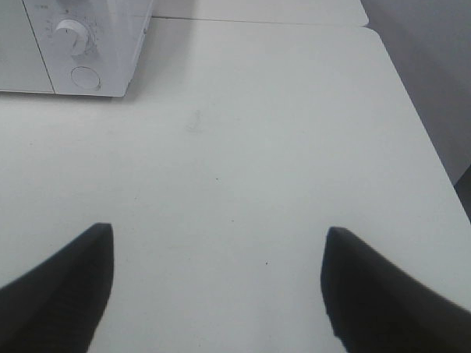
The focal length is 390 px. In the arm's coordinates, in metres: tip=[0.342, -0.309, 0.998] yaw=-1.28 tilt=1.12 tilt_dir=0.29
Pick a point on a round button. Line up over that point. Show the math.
Round button: at (85, 78)
Where the gripper would land: below the picture
Error right in the picture: about -0.161 m
Error up in the picture: about 0.348 m
Picture right, in the arm's axes = (cos(yaw), sin(yaw)) = (cos(-1.28), sin(-1.28)) = (0.287, -0.958)
Picture up, in the arm's axes = (-sin(yaw), cos(yaw)) = (0.958, 0.287)
Move = error right * picture right + error up * picture up = -0.161 * (0.287, -0.958) + 0.348 * (0.958, 0.287) = (0.287, 0.254) m
Target = tip + move = (0.342, -0.309) + (0.287, 0.254) = (0.629, -0.055) m
Length of the move = sqrt(0.287^2 + 0.254^2) = 0.383 m
Lined up already (within 0.02 m)? 0.383 >= 0.02, so no
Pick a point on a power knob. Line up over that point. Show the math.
Power knob: at (71, 35)
Where the gripper would land: below the picture
Error right in the picture: about -0.157 m
Error up in the picture: about 0.332 m
Picture right, in the arm's axes = (cos(yaw), sin(yaw)) = (cos(-1.28), sin(-1.28)) = (0.287, -0.958)
Picture up, in the arm's axes = (-sin(yaw), cos(yaw)) = (0.958, 0.287)
Move = error right * picture right + error up * picture up = -0.157 * (0.287, -0.958) + 0.332 * (0.958, 0.287) = (0.273, 0.246) m
Target = tip + move = (0.342, -0.309) + (0.273, 0.246) = (0.615, -0.063) m
Length of the move = sqrt(0.273^2 + 0.246^2) = 0.367 m
Lined up already (within 0.02 m)? 0.367 >= 0.02, so no
